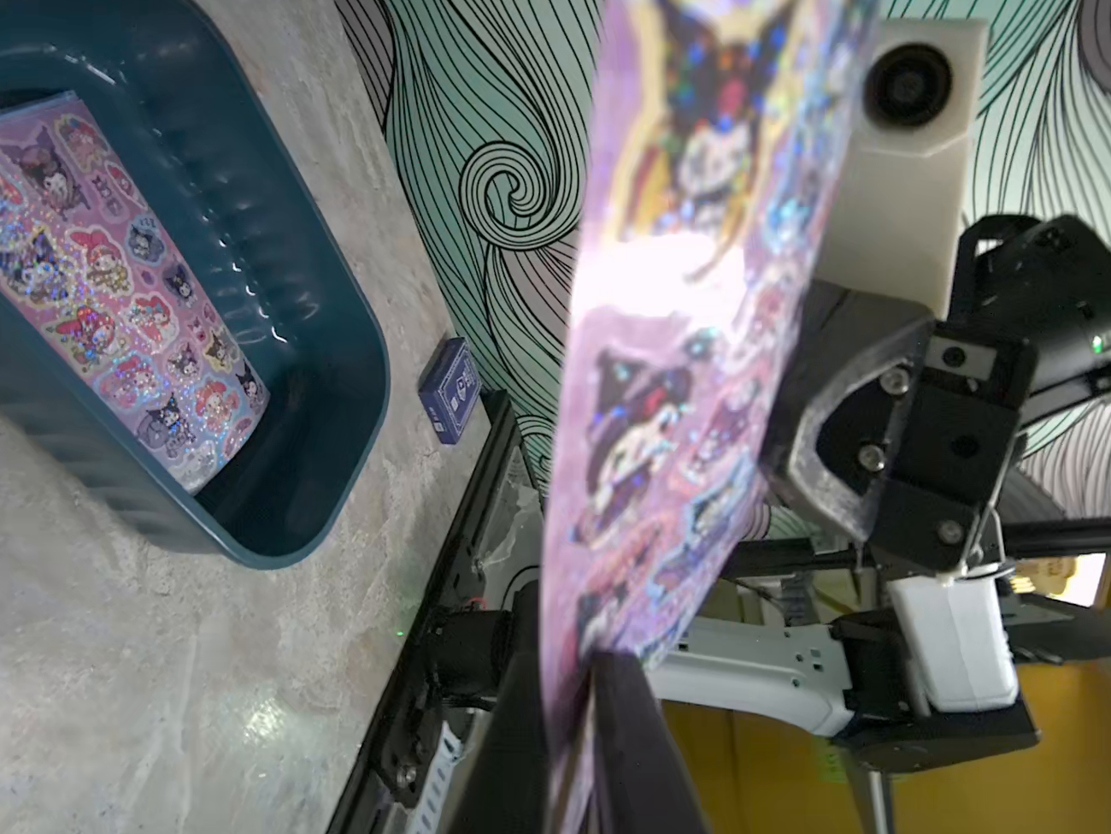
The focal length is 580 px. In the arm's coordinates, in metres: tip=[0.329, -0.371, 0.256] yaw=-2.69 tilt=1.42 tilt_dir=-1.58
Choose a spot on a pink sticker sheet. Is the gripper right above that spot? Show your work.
Pink sticker sheet: pixel (18, 178)
Going straight down, the gripper lands at: (575, 672)
Error right in the picture ≈ -0.030 m
Error up in the picture ≈ 0.174 m
Picture right, in the arm's axes = (cos(yaw), sin(yaw)) = (cos(-2.69), sin(-2.69)) = (-0.900, -0.436)
Picture up, in the arm's axes = (-sin(yaw), cos(yaw)) = (0.436, -0.900)
Move = error right * picture right + error up * picture up = -0.030 * (-0.900, -0.436) + 0.174 * (0.436, -0.900) = (0.103, -0.144) m
Target = tip + move = (0.329, -0.371) + (0.103, -0.144) = (0.432, -0.515) m
Length of the move = sqrt(0.103^2 + (-0.144)^2) = 0.177 m
Lined up (within 0.02 m)? 0.177 >= 0.02, so no
